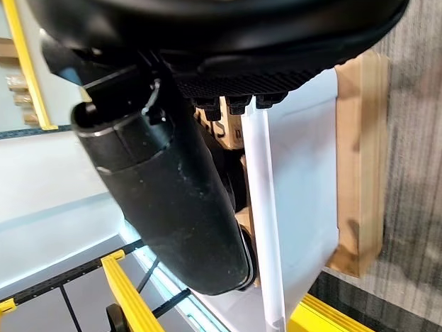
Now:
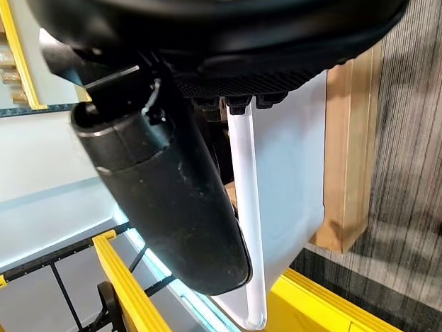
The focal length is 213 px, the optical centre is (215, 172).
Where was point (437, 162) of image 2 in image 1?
out of view
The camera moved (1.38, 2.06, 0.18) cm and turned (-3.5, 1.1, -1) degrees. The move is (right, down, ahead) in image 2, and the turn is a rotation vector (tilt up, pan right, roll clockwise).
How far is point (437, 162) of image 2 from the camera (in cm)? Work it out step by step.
Same point in image 1: out of view, so can't triangulate
Depth by eye ≈ 47.5 cm
